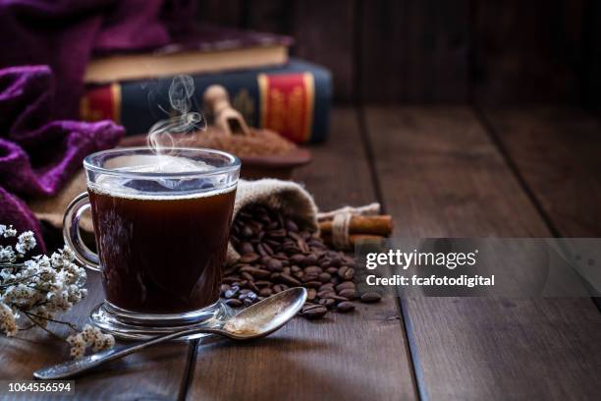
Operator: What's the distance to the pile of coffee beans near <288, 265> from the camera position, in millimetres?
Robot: Depth: 812 millimetres.
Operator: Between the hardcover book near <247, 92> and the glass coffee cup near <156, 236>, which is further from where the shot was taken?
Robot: Probably the hardcover book.
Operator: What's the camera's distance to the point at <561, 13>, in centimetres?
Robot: Somewhere near 139.3 centimetres.
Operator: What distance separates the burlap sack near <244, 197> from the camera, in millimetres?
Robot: Somewhere near 837 millimetres.
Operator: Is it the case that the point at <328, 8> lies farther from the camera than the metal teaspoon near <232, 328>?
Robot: Yes.
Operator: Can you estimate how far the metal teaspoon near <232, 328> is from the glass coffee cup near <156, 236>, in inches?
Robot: Roughly 2.4 inches in a straight line.
